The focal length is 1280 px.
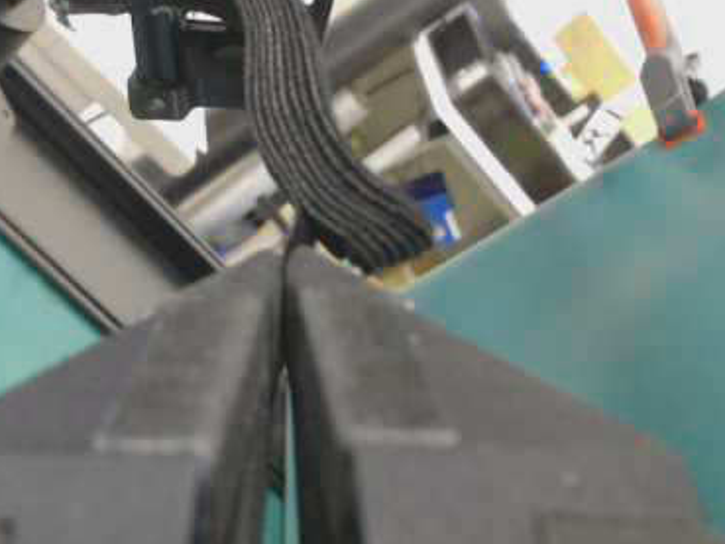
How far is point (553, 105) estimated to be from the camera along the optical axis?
3633 millimetres

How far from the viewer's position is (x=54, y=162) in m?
0.826

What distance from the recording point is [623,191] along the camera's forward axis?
0.866 metres

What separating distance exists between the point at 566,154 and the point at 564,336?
266.7 centimetres

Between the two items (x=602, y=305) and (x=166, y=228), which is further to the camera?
(x=166, y=228)

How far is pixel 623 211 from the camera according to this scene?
2.777 feet

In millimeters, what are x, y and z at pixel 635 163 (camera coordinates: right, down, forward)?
(187, -74, 885)

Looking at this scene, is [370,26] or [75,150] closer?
[75,150]

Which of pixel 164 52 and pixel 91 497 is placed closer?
pixel 91 497

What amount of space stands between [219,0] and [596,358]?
0.590 metres

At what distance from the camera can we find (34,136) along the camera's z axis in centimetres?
82.2

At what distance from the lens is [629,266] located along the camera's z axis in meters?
0.795

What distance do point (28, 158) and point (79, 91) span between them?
1.268 ft

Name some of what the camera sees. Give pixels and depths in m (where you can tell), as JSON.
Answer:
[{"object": "orange clamp", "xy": [663, 59], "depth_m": 0.910}, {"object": "Velcro", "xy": [252, 22]}]

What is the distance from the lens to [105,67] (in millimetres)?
1179

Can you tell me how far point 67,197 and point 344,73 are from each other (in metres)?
2.807

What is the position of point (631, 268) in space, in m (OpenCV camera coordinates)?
(0.165, -0.003, 0.792)

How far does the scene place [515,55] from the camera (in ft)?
11.852
